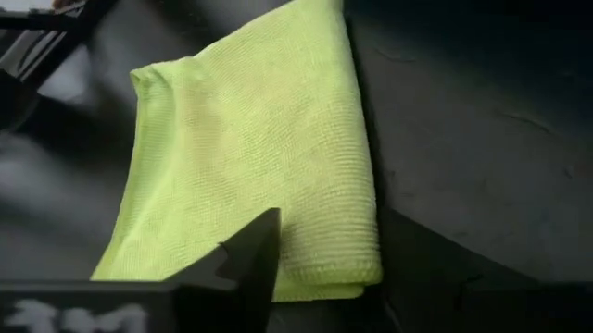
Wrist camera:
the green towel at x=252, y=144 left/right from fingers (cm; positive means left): +3.5
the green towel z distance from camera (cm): 15.5
